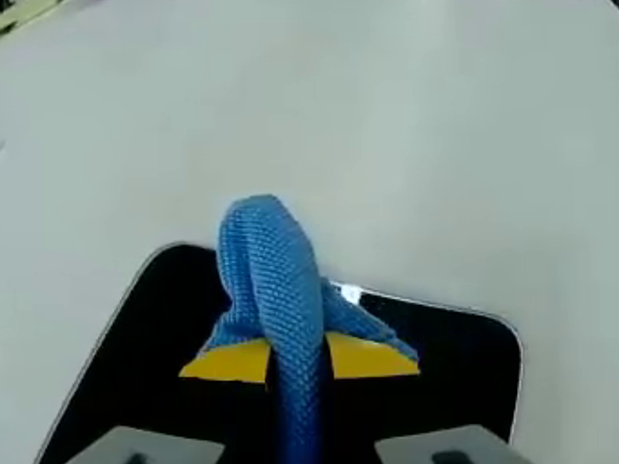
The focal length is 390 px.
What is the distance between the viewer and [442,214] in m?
0.172

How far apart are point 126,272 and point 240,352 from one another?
9.6cm

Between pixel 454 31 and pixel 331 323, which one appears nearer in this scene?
pixel 331 323

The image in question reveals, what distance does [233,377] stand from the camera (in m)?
0.087

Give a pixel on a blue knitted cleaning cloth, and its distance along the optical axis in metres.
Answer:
(278, 290), 0.114 metres

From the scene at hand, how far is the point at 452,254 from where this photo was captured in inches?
6.28

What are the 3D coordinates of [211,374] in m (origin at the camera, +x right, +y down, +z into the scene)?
(-0.023, 0.036, 0.087)

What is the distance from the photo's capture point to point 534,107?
21.1cm

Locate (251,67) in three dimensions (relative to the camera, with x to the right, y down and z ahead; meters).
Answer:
(-0.042, -0.119, 0.259)

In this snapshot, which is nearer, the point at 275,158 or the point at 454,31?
the point at 275,158

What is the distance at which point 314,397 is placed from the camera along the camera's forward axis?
3.65 inches

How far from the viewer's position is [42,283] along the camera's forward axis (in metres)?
0.163

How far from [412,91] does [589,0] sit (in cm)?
37.5

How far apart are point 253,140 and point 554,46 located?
10.89 inches

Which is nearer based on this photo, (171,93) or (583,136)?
(583,136)

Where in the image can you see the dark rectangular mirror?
[149, 303]

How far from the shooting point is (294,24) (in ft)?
0.976

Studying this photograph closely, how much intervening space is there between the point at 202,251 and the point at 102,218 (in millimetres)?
69

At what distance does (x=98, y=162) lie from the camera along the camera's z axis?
8.37 inches
